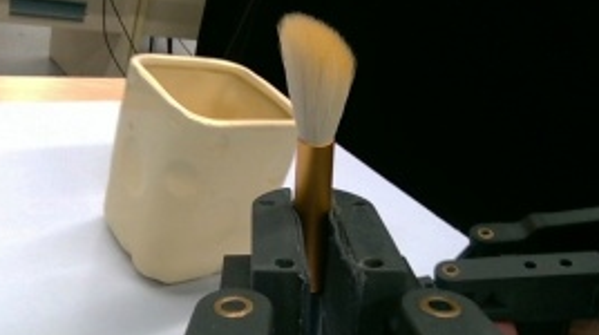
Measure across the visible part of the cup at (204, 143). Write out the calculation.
Physical span ≈ 13.4 cm
Edge pixels: (180, 280), (219, 58)
Span in the image = √((219 − 180)² + (280 − 58)²) = 225 px
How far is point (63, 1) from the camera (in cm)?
133.4
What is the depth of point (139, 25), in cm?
148.8
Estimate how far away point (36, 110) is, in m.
0.395
